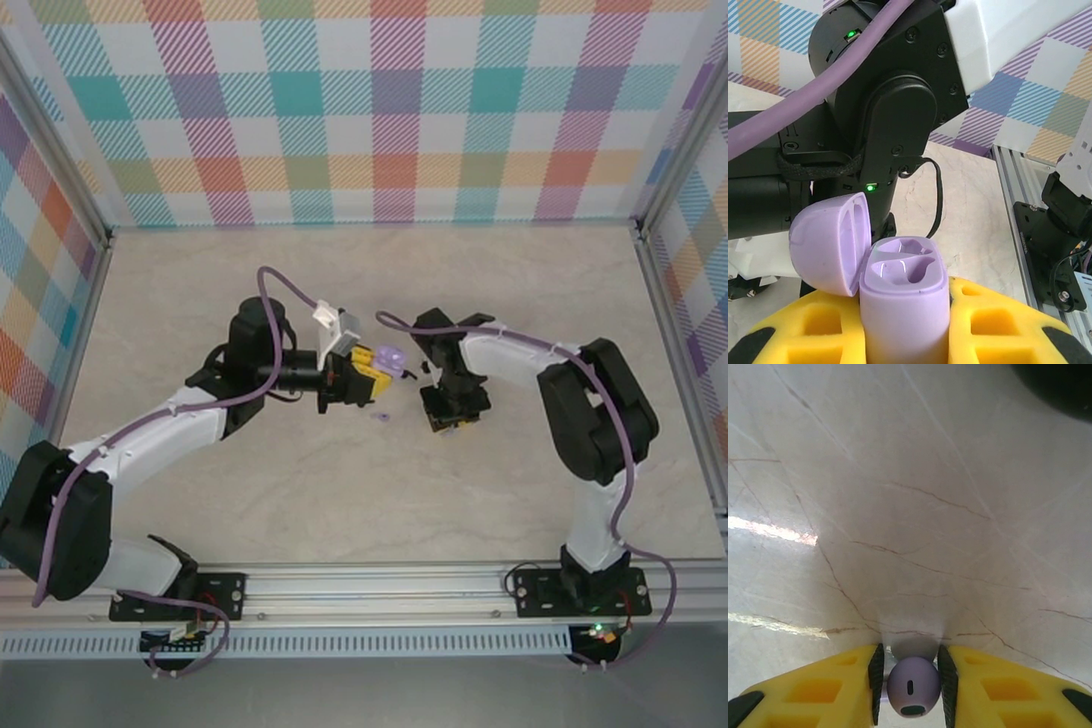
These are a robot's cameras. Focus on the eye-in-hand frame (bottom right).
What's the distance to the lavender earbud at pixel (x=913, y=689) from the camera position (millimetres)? 84
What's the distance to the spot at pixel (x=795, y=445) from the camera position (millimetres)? 62
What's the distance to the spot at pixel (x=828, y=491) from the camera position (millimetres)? 67
